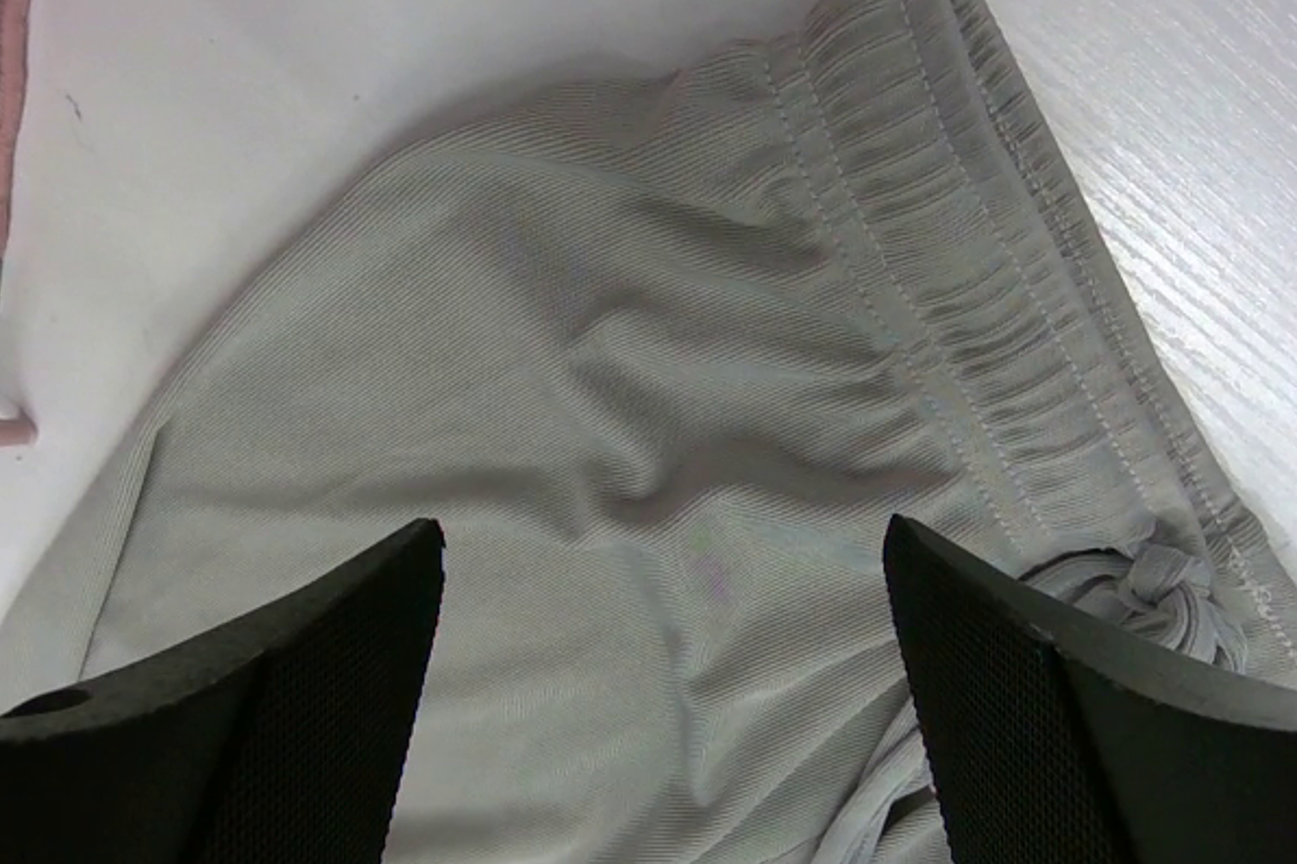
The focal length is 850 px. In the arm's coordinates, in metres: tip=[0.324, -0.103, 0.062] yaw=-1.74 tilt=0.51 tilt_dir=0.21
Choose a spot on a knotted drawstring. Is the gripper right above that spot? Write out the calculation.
Knotted drawstring: at (1156, 593)
Spot straight below the gripper: (702, 436)
Gap right in the image ≈ 0.092 m
Gap up in the image ≈ -0.019 m
Image right, in the arm's axes = (cos(yaw), sin(yaw)) = (cos(-1.74), sin(-1.74)) = (-0.168, -0.986)
Image up, in the arm's axes = (-sin(yaw), cos(yaw)) = (0.986, -0.168)
Move = gap right × image right + gap up × image up = 0.092 × (-0.168, -0.986) + (-0.019) × (0.986, -0.168) = (-0.034, -0.088) m
Goal = tip + move = (0.324, -0.103) + (-0.034, -0.088) = (0.290, -0.191) m
Distance to move = √((-0.034)² + (-0.088)²) = 0.094 m
Lined up (within 0.02 m)? 0.094 ≥ 0.02, so no
